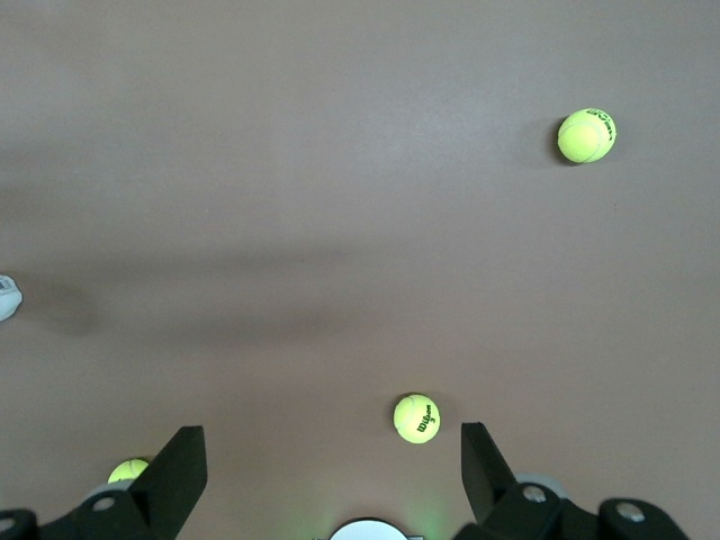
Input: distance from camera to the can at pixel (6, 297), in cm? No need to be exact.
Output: 62 cm
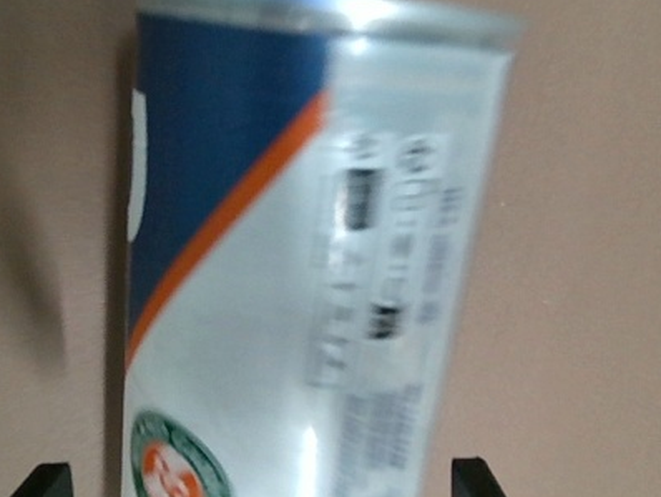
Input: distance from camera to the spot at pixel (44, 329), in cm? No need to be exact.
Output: 17 cm
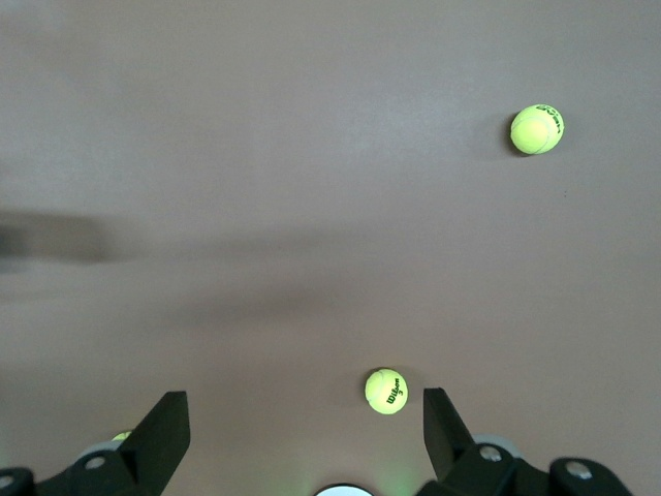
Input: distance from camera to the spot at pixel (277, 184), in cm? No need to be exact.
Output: 62 cm
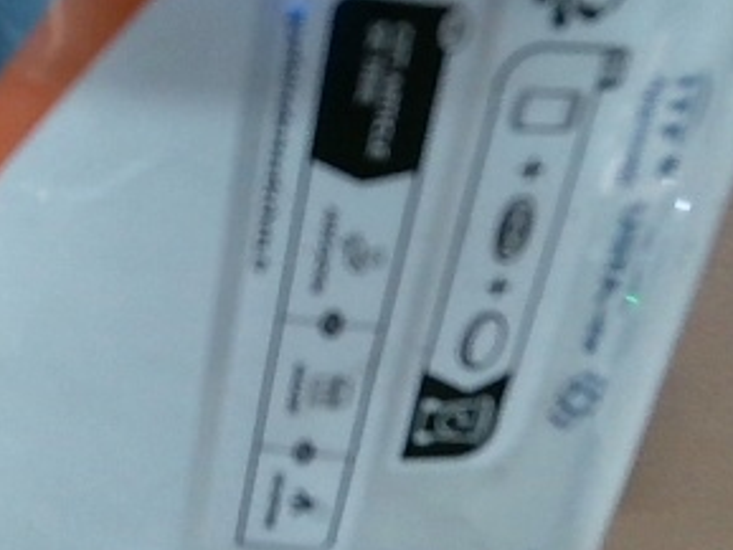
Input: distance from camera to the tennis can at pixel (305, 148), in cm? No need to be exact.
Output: 7 cm
